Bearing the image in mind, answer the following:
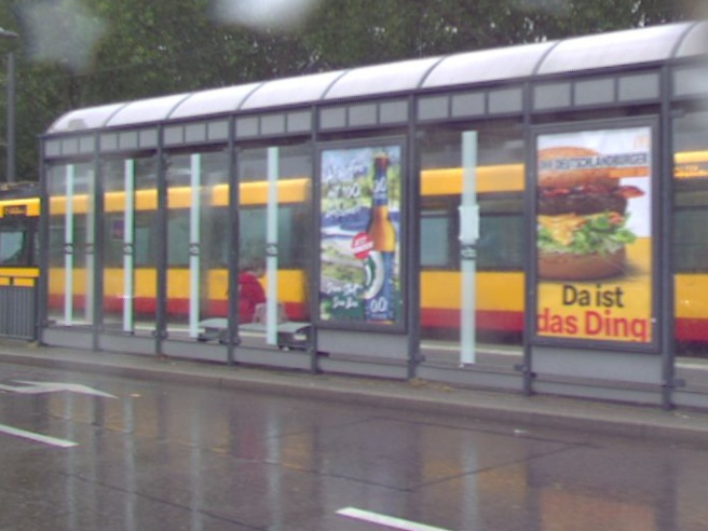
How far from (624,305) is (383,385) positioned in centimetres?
289

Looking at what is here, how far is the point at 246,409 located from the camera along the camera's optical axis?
1249cm

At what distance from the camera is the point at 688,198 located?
8.25 meters

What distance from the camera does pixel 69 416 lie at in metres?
14.7

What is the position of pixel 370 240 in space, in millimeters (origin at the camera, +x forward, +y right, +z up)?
(10655, 185, 245)

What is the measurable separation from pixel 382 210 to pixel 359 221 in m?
0.38

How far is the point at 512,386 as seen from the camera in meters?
9.47

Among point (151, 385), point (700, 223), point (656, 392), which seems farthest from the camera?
point (151, 385)

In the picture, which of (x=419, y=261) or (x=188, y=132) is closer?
(x=419, y=261)

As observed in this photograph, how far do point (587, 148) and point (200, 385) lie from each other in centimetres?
501

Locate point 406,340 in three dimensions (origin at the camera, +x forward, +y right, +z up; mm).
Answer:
(10383, 522, -703)

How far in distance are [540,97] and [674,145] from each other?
4.49 feet

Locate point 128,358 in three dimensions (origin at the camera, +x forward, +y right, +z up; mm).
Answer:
(14119, -2821, -1142)

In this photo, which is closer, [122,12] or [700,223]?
[700,223]

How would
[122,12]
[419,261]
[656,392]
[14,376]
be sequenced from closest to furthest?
[656,392]
[419,261]
[14,376]
[122,12]

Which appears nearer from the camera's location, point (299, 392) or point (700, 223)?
point (700, 223)

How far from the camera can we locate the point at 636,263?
851cm

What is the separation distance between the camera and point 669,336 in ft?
27.4

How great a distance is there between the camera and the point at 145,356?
13472 mm

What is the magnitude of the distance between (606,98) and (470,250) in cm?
192

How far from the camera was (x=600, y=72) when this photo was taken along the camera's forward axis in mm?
8774

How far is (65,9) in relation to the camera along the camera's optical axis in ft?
146

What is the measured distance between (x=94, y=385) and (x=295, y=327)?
239 centimetres
